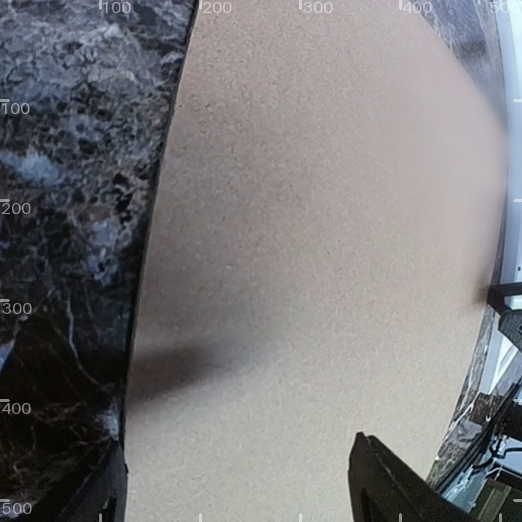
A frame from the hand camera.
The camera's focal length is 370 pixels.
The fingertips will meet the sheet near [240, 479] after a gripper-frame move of 0.001 m to the right, 0.042 m down and 0.021 m forward.
